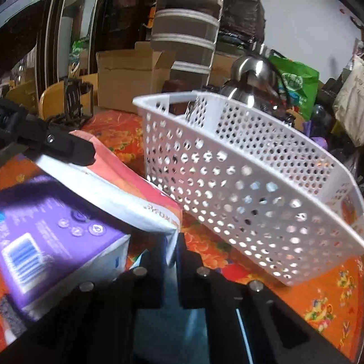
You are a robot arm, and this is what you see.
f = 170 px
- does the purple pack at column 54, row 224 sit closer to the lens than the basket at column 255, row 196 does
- Yes
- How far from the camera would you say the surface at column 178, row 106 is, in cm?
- 26.0 cm
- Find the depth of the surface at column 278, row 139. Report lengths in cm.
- 27.1 cm
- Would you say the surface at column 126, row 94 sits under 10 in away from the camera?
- No
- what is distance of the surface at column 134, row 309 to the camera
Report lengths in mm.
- 57 mm
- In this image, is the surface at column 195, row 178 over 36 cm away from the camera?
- No
